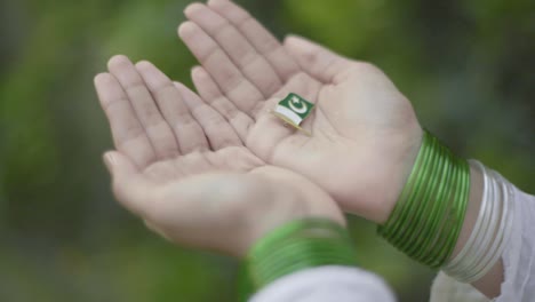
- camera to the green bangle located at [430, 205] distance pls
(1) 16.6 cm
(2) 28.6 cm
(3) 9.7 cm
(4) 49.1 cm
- 4
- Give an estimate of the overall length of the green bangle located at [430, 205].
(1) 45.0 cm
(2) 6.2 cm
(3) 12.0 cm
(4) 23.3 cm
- 2
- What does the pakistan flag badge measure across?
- 1.9 cm
